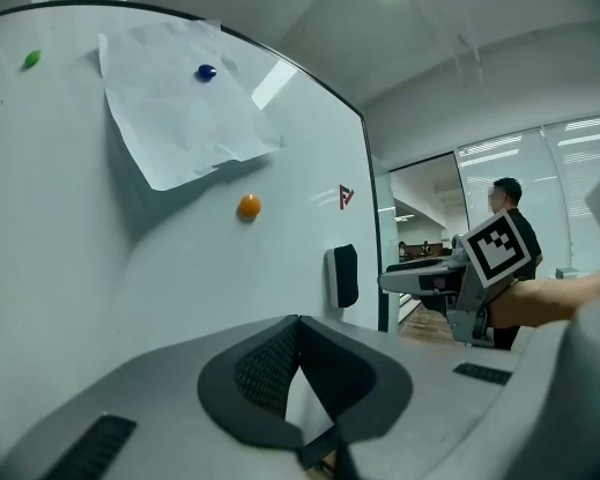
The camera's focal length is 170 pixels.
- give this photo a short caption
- A gripper's view of a whiteboard in an office, with another gripper held up nearby.
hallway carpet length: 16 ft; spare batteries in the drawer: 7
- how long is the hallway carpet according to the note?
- The hallway carpet is 16 ft long.
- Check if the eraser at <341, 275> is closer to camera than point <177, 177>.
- No
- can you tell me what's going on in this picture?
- A gripper camera faces a whiteboard with a sheet of paper and colourful magnets on it, while a second gripper with a black and white marker is held on the right and a person in dark clothes stands behind it.
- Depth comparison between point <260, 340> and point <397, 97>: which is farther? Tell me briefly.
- Comparing point <260, 340> with point <397, 97>, the object at greater depth is point <397, 97>.
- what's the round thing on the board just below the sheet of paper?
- an orange magnet
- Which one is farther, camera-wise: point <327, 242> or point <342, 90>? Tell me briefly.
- Between point <327, 242> and point <342, 90>, the object deeper in the scene is point <342, 90>.
